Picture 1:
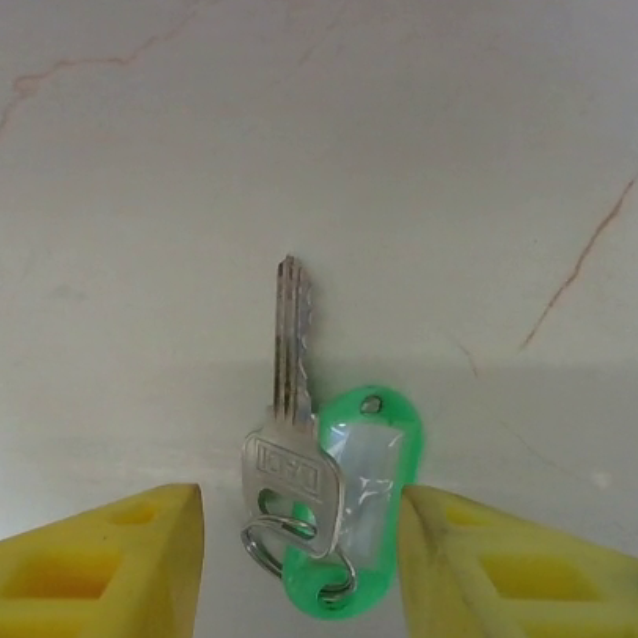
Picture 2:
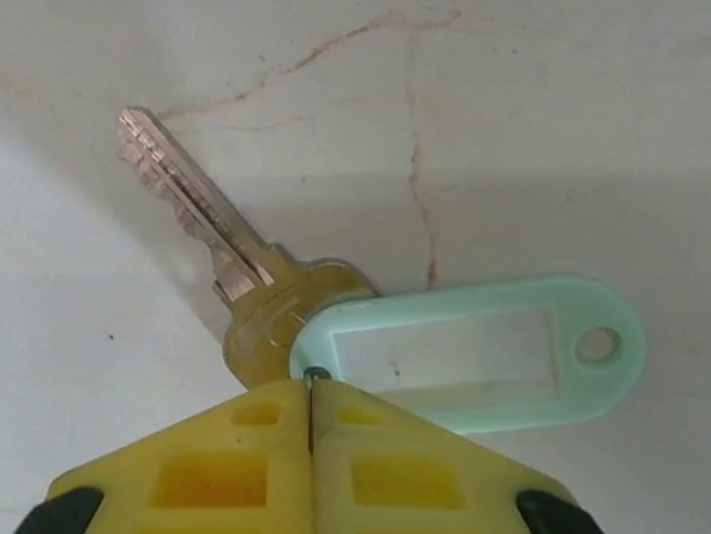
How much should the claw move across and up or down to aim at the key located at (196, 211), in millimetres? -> left by 17, up by 24
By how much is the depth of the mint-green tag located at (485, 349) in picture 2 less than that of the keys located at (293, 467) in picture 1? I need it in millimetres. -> 21
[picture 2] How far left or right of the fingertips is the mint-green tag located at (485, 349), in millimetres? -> right by 25
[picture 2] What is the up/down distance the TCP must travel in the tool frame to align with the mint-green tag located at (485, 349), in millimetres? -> up by 8
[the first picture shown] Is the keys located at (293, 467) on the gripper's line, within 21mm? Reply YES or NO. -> YES
